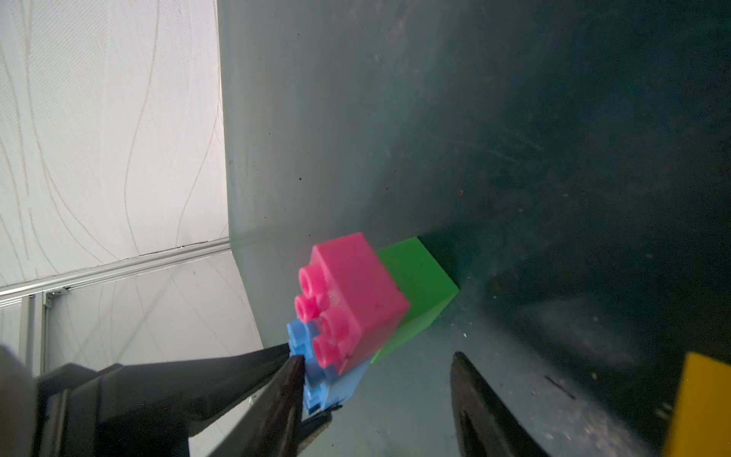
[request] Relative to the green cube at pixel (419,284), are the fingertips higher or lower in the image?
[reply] The fingertips are lower in the image.
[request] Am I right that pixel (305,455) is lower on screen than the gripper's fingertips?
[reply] Yes.
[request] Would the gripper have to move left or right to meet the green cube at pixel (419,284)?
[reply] Going by the photo, right.
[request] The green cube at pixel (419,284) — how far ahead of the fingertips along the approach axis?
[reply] That'd be 2.7 cm.
